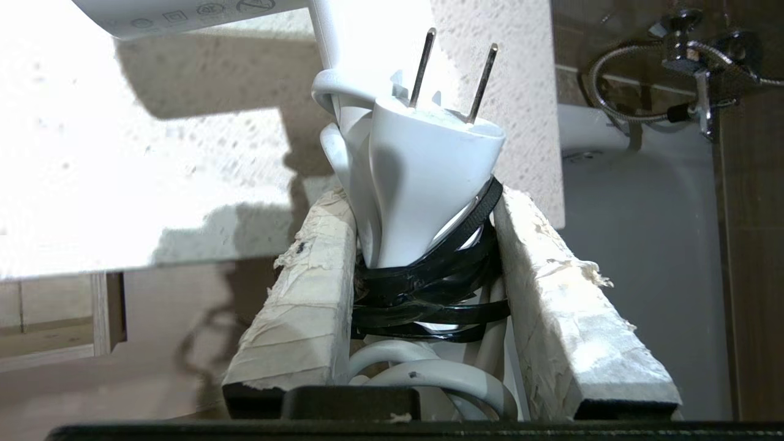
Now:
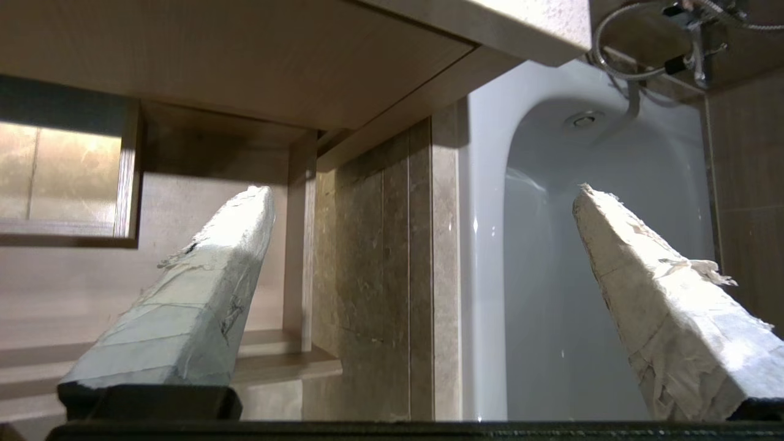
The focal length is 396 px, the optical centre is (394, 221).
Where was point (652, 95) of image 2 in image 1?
[656, 123]
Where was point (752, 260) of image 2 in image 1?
[762, 281]
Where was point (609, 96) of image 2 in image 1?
[608, 137]
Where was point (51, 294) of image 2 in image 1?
[48, 405]
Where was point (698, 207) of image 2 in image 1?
[706, 231]
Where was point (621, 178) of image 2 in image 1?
[624, 203]
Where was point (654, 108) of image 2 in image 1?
[658, 137]
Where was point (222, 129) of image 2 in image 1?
hidden
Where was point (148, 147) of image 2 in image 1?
hidden
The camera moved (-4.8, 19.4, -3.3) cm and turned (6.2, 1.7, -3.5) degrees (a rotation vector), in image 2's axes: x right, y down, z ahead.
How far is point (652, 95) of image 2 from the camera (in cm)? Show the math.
Match in image 1: (656, 123)
Lens distortion: small
Corrected for the turn = (656, 123) rotated by (-6.2, -1.7, 3.5) degrees = (639, 184)
Disparity in y = 184 - 95 = 89 px
Pixels from centre = 184 - 221 = -37 px
Depth = (focal length * move down - pixels from centre * move ahead) / disparity = (396 * 19.4 - (-37) * (-3.3)) / 89 = (7682.4 - 122.1) / 89 = 7560.3 / 89 = 84.9 cm
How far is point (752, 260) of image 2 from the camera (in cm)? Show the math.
Match in image 1: (762, 281)
Lens distortion: small
Corrected for the turn = (762, 281) rotated by (-6.2, -1.7, 3.5) degrees = (744, 346)
Disparity in y = 346 - 260 = 86 px
Pixels from centre = 346 - 221 = 125 px
Depth = (focal length * move down - pixels from centre * move ahead) / disparity = (396 * 19.4 - 125 * (-3.3)) / 86 = (7682.4 - (-412.5)) / 86 = 8094.9 / 86 = 94.1 cm
